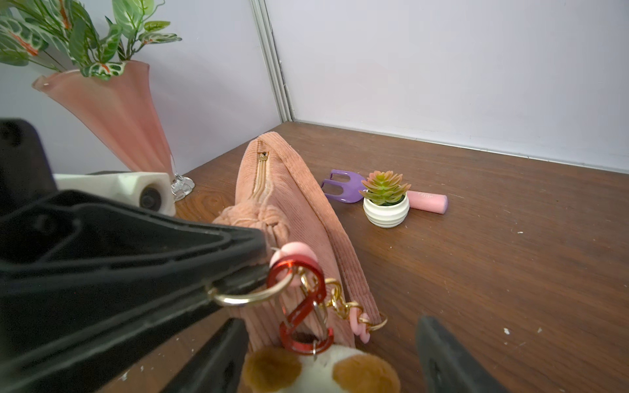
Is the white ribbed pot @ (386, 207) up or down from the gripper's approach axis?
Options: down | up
down

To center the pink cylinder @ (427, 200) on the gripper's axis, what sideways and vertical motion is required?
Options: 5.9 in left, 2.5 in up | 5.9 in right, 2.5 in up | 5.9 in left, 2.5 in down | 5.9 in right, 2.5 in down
5.9 in right, 2.5 in down

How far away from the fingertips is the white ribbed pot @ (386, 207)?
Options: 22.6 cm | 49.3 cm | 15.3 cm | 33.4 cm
22.6 cm

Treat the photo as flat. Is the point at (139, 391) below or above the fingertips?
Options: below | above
below

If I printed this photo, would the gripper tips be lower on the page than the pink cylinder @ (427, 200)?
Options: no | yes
yes

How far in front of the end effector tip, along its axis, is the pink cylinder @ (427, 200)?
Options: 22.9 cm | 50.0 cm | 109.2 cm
22.9 cm

